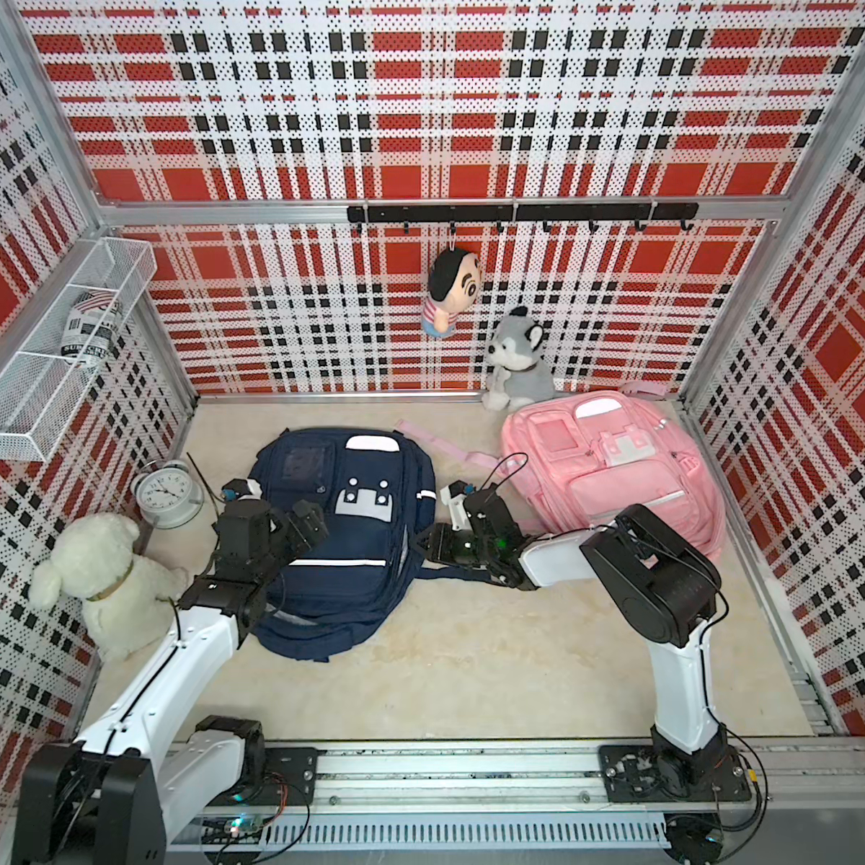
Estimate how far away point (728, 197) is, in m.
0.915
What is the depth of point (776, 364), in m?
0.984
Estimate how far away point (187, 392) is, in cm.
123.4
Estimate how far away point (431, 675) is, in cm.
84.6
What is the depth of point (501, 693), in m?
0.824
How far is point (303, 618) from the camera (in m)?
0.837
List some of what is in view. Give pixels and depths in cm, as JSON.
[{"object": "white alarm clock", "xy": [169, 494], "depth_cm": 101.9}, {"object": "cream teddy bear plush", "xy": [94, 563], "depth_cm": 77.2}, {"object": "striped can on shelf", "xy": [92, 321], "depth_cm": 76.6}, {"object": "cartoon boy doll", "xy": [455, 274], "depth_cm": 91.9}, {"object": "grey white husky plush", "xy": [517, 378], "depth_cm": 112.8}, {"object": "white wire mesh shelf", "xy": [25, 412], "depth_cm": 69.7}]
